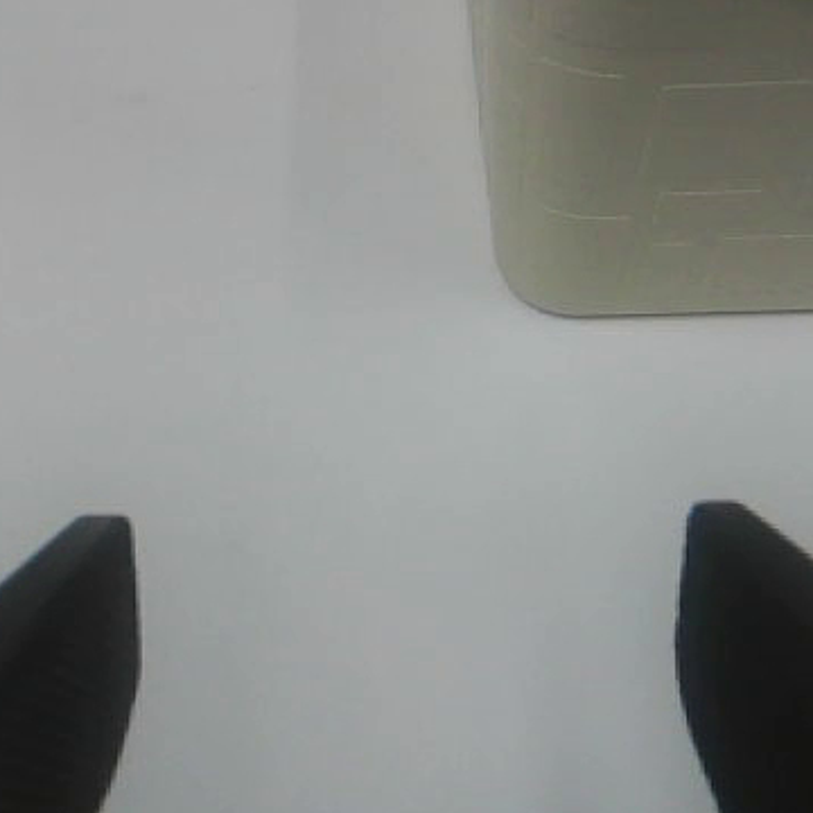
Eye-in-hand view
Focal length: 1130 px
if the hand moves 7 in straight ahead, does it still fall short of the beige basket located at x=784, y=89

Yep

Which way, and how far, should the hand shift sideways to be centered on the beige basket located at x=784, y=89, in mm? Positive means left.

-124

